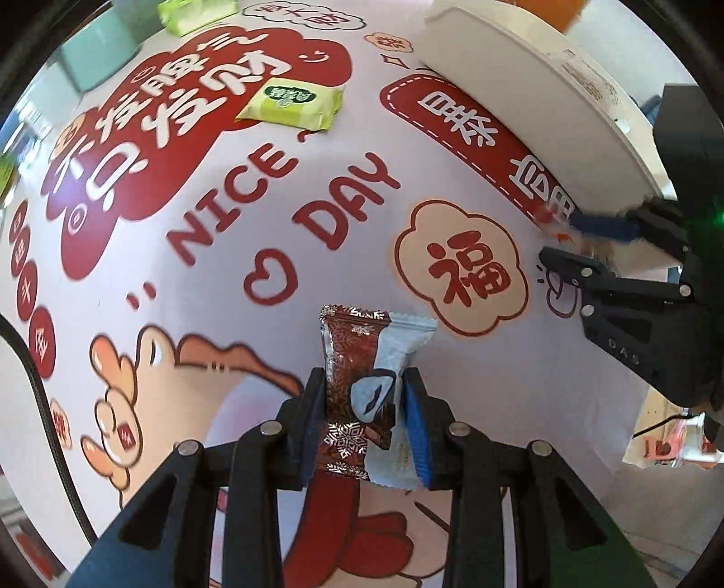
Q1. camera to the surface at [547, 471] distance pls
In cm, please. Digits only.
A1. 5.2

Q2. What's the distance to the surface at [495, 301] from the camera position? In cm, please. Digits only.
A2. 15.3

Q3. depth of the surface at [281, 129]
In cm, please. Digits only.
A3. 15.8

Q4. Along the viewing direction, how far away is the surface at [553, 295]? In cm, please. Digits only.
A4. 16.1

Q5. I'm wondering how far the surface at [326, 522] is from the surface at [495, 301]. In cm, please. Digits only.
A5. 16.1

